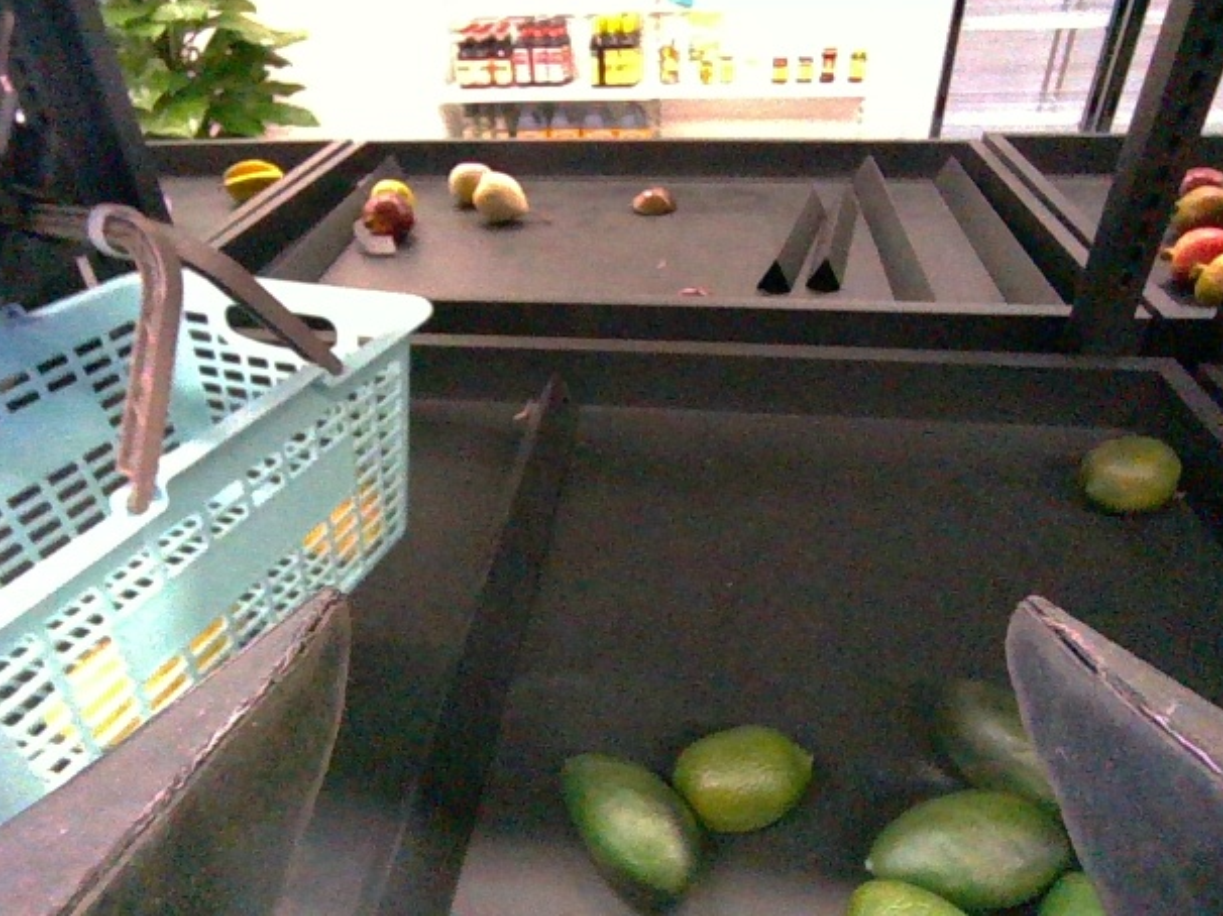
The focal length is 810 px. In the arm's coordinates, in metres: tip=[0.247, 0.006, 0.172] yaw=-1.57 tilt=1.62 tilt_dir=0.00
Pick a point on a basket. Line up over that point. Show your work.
Basket: at (101, 608)
Spot straight below the gripper: below the picture
Gap right in the picture ~ -0.232 m
Gap up in the picture ~ 0.193 m
Picture right, in the arm's axes = (cos(yaw), sin(yaw)) = (cos(-1.57), sin(-1.57)) = (0.001, -1.000)
Picture up, in the arm's axes = (-sin(yaw), cos(yaw)) = (1.000, 0.001)
Move = gap right * picture right + gap up * picture up = -0.232 * (0.001, -1.000) + 0.193 * (1.000, 0.001) = (0.193, 0.232) m
Target = tip + move = (0.247, 0.006) + (0.193, 0.232) = (0.440, 0.238) m
Length of the move = sqrt(0.193**2 + 0.232**2) = 0.302 m
Lined up already (within 0.02 m)? 0.302 >= 0.02, so no
